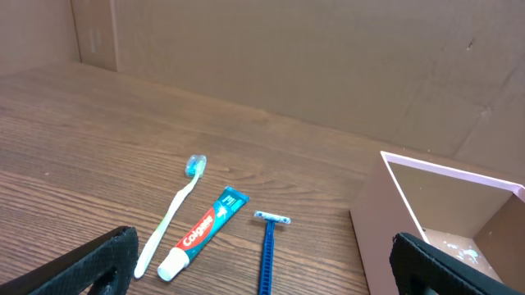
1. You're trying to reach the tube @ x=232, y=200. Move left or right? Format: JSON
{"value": "left"}
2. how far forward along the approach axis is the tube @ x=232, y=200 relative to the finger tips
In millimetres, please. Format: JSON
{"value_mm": 203}
